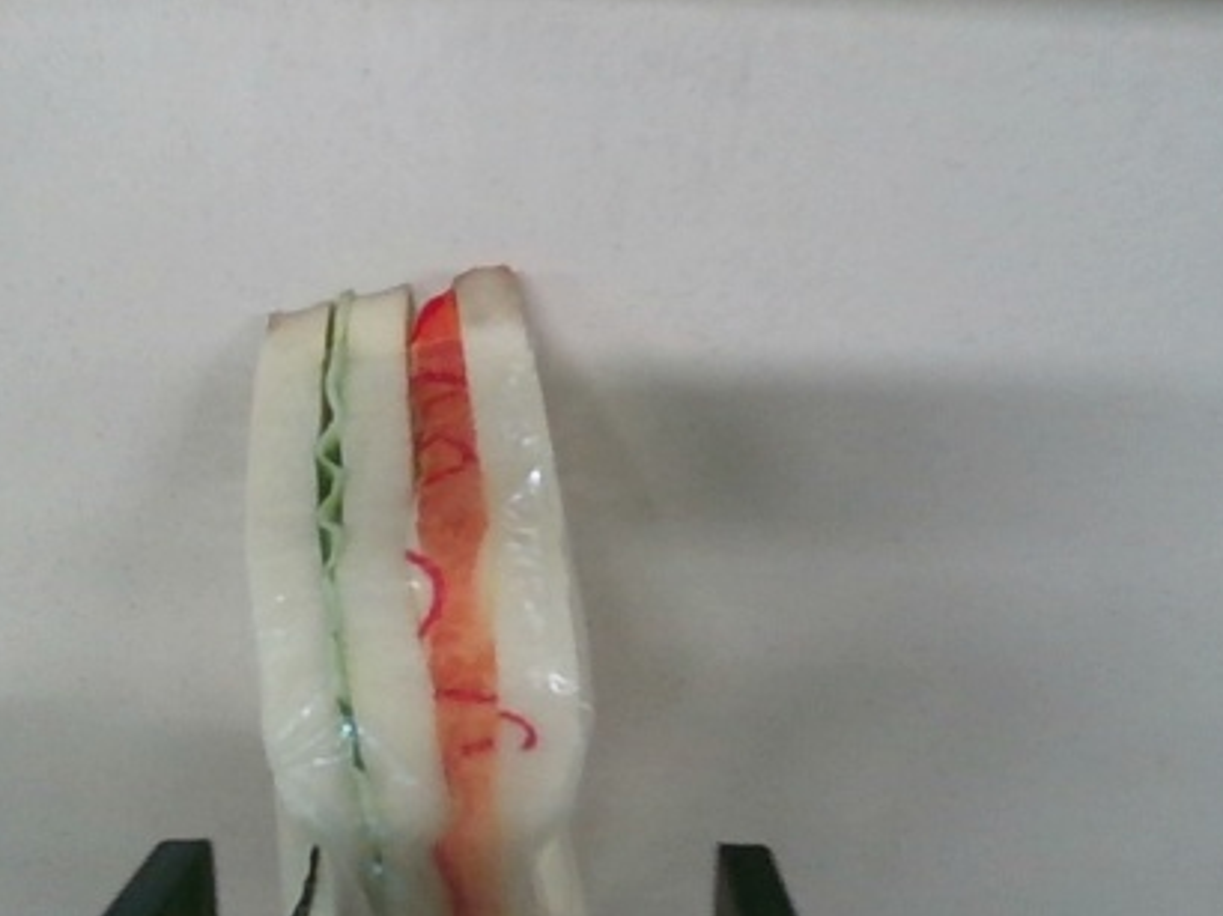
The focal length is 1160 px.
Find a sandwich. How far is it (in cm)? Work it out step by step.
Location: (416, 678)
Edges: (266, 753), (588, 738)
Size in the image = sqrt((588 - 266)^2 + (753 - 738)^2) = 322 px
True size: about 4.3 cm
Depth = focal length * true size / size in the image = 1160 * 4.3 / 322 = 15.5 cm
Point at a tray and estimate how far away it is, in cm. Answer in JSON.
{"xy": [1030, 377], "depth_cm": 21.5}
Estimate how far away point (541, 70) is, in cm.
19.8
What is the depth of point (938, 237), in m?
0.208
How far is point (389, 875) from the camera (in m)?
0.151
